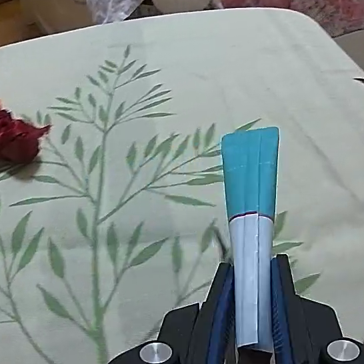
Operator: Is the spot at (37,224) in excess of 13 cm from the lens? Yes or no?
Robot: yes
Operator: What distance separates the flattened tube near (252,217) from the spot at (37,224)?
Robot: 12.5 cm
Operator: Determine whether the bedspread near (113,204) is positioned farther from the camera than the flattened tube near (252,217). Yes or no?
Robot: yes
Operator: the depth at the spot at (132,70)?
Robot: 31.3 cm
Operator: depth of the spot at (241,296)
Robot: 11.0 cm
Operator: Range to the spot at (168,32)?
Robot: 36.0 cm
